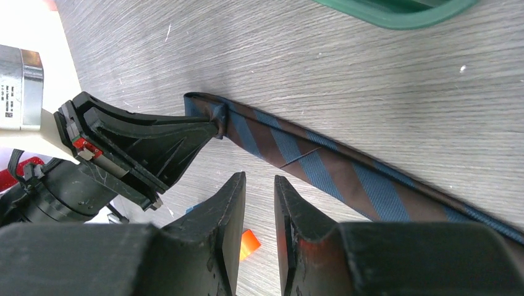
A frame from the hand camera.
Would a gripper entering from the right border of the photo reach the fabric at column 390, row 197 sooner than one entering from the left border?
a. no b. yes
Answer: b
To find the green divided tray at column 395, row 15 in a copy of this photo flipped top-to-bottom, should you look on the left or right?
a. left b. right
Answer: b
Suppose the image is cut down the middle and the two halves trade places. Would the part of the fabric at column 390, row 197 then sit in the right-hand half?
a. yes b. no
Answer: b
